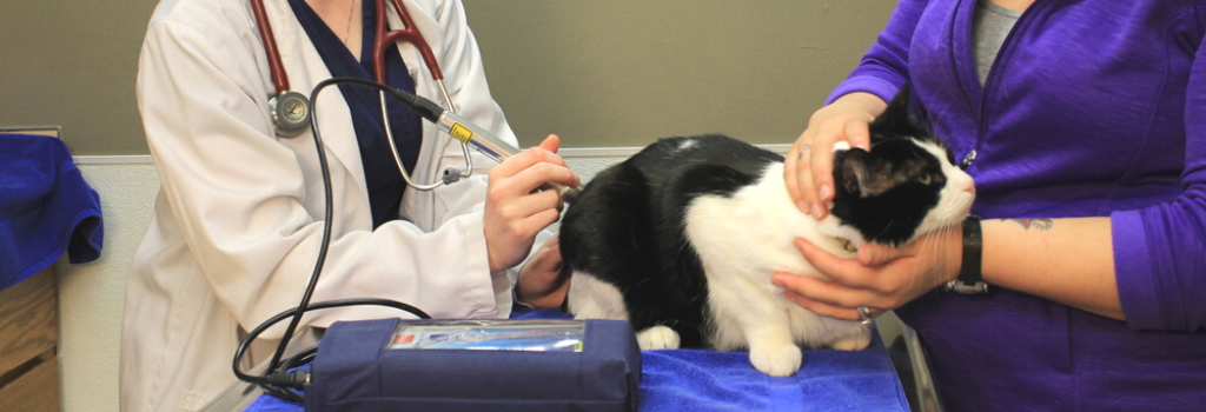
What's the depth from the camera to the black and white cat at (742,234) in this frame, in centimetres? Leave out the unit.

105.6

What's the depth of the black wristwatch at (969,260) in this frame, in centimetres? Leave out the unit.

90.6

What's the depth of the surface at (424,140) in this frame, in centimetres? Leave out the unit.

135.2

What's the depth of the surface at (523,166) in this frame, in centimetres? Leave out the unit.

110.4

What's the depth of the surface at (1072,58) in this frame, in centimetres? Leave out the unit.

89.4

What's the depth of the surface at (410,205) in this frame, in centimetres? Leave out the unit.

139.1

